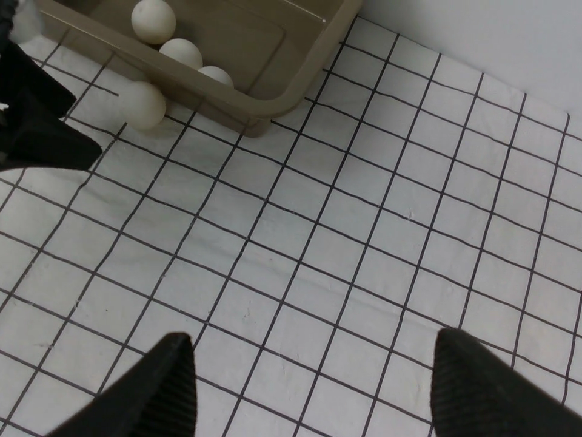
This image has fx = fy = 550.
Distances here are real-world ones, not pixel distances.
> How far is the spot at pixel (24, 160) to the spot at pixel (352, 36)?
0.349 m.
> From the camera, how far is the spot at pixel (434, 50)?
0.571 m.
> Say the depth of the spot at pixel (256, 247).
0.457 m.
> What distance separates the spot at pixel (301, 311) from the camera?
0.439 m.
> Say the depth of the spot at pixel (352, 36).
0.564 m.
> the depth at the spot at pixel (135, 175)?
0.470 m.
